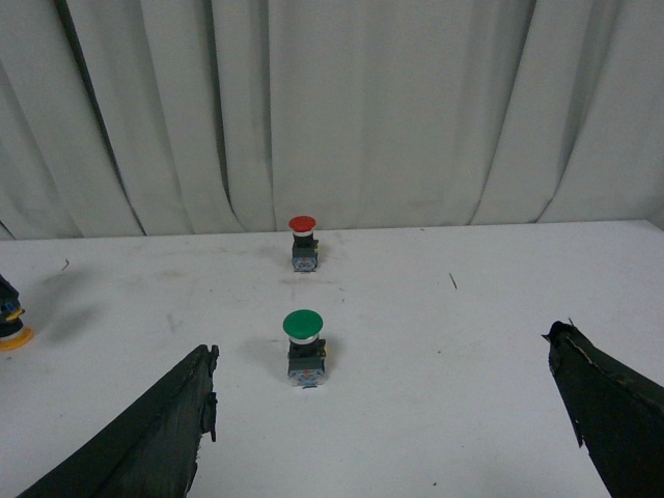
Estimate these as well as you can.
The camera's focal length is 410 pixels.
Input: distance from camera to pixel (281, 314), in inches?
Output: I'd estimate 20.5 inches.
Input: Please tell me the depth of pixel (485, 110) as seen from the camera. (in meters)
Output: The camera is 0.589 meters from pixel (485, 110).
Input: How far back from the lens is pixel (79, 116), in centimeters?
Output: Looks like 57.2 centimeters.
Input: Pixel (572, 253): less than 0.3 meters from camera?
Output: No.
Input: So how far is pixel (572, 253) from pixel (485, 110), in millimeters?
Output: 256 millimeters or so.
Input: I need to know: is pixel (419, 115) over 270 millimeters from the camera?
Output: Yes.
